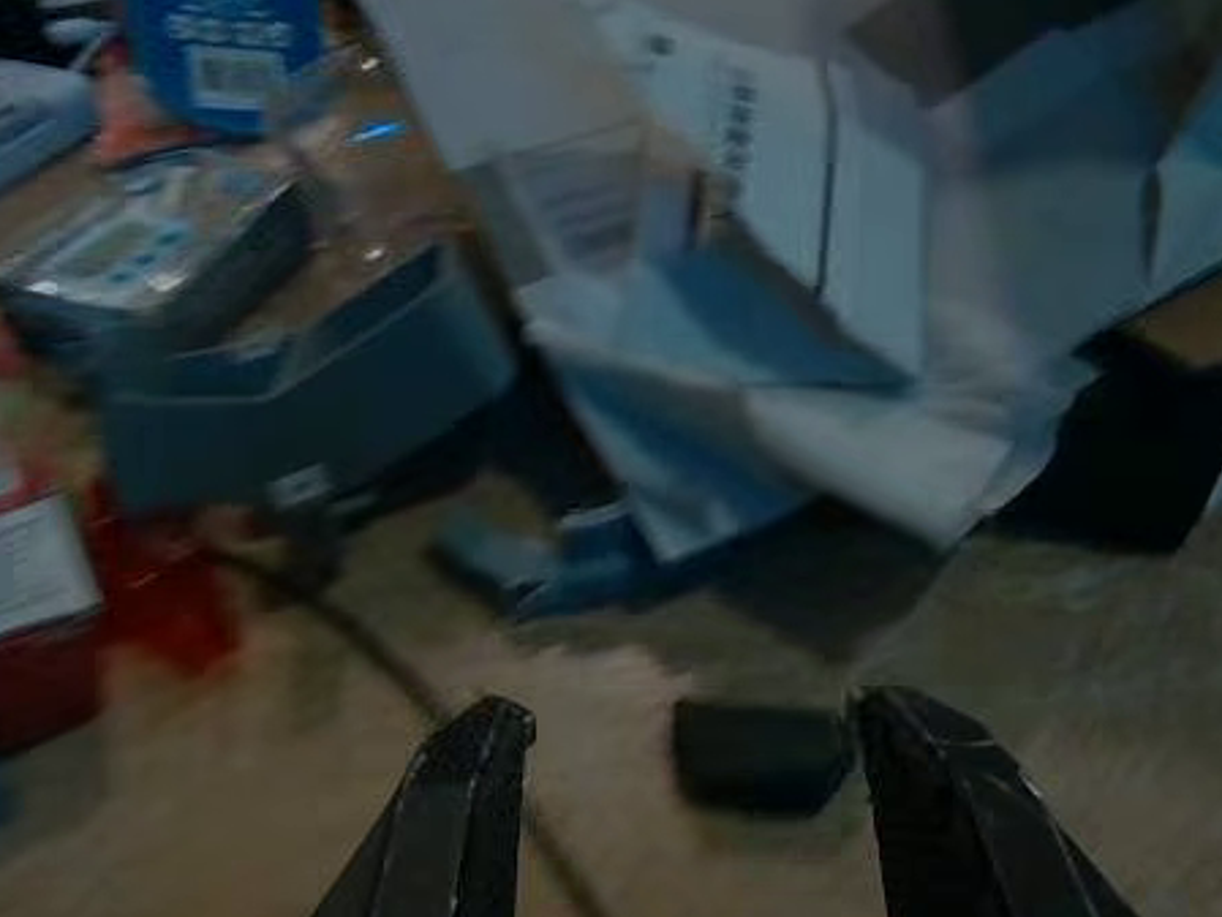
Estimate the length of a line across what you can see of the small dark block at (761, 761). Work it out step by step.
Actual size ≈ 1.9 cm
Edge pixels: (757, 814), (766, 705)
Apparent size = √((766 − 757)² + (814 − 705)²) = 109 px
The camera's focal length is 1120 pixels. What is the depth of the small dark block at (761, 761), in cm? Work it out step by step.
Distance from the camera = focal length × actual size ÷ apparent size = 1120 × 1.9 ÷ 109 = 19.5 cm
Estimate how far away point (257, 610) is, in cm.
24.4
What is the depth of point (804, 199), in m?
0.22
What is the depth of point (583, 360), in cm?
23.2
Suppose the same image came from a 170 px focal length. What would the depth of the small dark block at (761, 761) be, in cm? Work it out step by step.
Distance from the camera = focal length × actual size ÷ apparent size = 170 × 1.9 ÷ 109 = 3.0 cm
